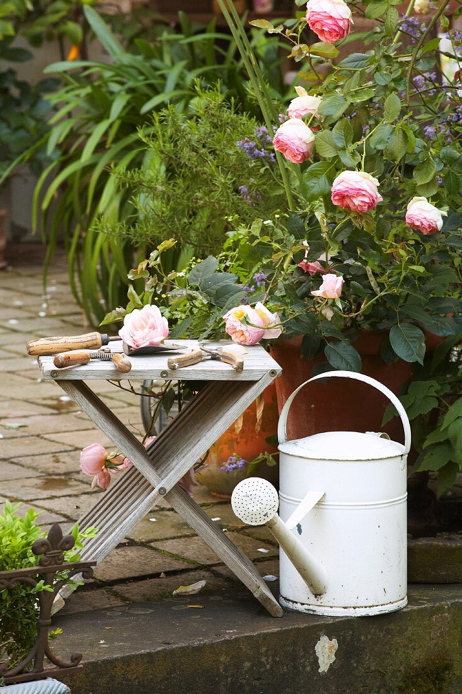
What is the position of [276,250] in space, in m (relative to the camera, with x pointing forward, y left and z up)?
(5.00, -0.11, 0.24)

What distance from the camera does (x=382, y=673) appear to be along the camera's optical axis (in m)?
4.77

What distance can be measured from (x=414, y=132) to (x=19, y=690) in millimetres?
2251

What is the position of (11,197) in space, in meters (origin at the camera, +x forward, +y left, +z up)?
(18.77, 2.05, 1.39)

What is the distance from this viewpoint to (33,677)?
11.6 feet

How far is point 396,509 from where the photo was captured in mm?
4586

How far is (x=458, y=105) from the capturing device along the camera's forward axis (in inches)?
228

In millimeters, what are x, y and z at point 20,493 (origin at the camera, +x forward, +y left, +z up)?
(6387, 670, -467)

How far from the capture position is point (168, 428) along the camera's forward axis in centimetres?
515

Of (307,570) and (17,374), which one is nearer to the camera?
(307,570)

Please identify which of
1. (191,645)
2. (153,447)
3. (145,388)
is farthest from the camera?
(145,388)

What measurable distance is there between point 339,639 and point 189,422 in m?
0.72

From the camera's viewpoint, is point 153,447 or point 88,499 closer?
point 153,447

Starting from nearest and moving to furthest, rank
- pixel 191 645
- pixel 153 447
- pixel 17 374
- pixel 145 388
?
1. pixel 191 645
2. pixel 153 447
3. pixel 145 388
4. pixel 17 374

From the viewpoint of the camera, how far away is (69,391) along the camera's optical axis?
4328 millimetres

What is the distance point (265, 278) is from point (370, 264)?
24.4 inches

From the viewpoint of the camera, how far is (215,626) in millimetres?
4473

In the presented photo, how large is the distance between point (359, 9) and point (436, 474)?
136cm

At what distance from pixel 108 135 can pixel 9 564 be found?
7.78m

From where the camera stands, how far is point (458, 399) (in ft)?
16.0

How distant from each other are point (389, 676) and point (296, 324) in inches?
34.4

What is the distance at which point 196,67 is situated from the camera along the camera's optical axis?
12.2 meters

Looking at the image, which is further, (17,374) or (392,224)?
(17,374)
